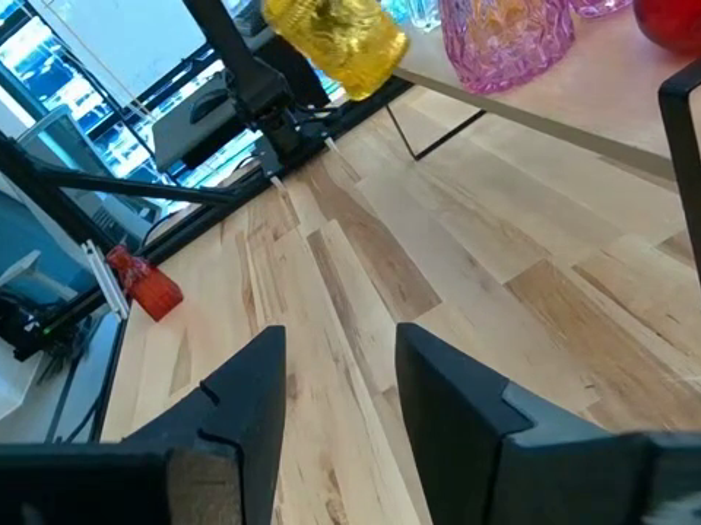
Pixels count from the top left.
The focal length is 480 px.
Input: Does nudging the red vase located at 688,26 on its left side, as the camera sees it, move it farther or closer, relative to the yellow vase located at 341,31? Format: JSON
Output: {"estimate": "farther"}
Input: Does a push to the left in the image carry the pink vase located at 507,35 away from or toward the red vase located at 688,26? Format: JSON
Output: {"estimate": "away from"}
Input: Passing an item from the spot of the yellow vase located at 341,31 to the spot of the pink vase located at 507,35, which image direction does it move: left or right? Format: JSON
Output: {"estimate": "right"}
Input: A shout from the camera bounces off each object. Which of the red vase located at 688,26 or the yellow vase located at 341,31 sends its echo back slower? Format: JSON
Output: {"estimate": "the yellow vase"}
